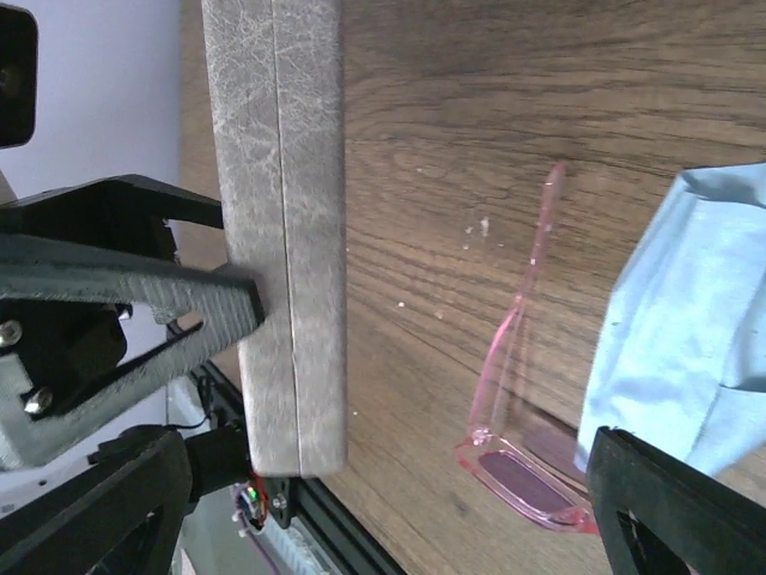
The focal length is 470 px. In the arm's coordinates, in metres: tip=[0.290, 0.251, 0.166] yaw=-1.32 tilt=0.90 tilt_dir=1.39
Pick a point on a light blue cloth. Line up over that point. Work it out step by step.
Light blue cloth: pixel (679, 364)
Going straight down, the gripper lands at: (659, 348)
Gap right in the picture ≈ 0.007 m
Gap up in the picture ≈ -0.006 m
Picture right, in the arm's axes = (cos(yaw), sin(yaw)) = (cos(-1.32), sin(-1.32)) = (0.248, -0.969)
Picture up, in the arm's axes = (-sin(yaw), cos(yaw)) = (0.969, 0.248)
Move = gap right * picture right + gap up * picture up = 0.007 * (0.248, -0.969) + (-0.006) * (0.969, 0.248) = (-0.004, -0.008) m
New position = tip + move = (0.290, 0.251) + (-0.004, -0.008) = (0.286, 0.243) m
Length of the move = sqrt((-0.004)^2 + (-0.008)^2) = 0.009 m
Lined up before the move (within 0.02 m)? 0.009 < 0.02, so yes
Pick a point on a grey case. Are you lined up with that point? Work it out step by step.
Grey case: pixel (275, 65)
Going straight down, the gripper lands at: (659, 348)
Gap right in the picture ≈ -0.040 m
Gap up in the picture ≈ 0.087 m
Picture right, in the arm's axes = (cos(yaw), sin(yaw)) = (cos(-1.32), sin(-1.32)) = (0.248, -0.969)
Picture up, in the arm's axes = (-sin(yaw), cos(yaw)) = (0.969, 0.248)
Move = gap right * picture right + gap up * picture up = -0.040 * (0.248, -0.969) + 0.087 * (0.969, 0.248) = (0.074, 0.060) m
New position = tip + move = (0.290, 0.251) + (0.074, 0.060) = (0.364, 0.311) m
Length of the move = sqrt(0.074^2 + 0.060^2) = 0.095 m
Lined up (within 0.02 m)? 0.095 >= 0.02, so no
